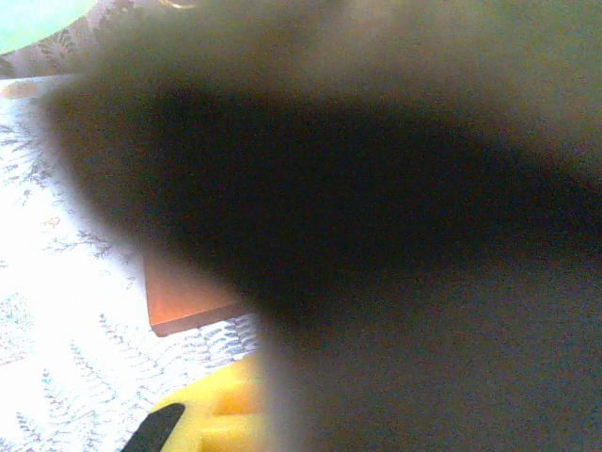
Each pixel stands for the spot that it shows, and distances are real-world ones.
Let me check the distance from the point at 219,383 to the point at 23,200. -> 271 millimeters
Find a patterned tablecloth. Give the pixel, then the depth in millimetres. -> 57,358, 199 millimeters
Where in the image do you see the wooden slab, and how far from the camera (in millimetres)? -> 182,299, 206 millimeters
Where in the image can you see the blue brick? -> This photo doesn't show any blue brick.
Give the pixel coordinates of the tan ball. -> I don't see the tan ball anywhere in the frame.
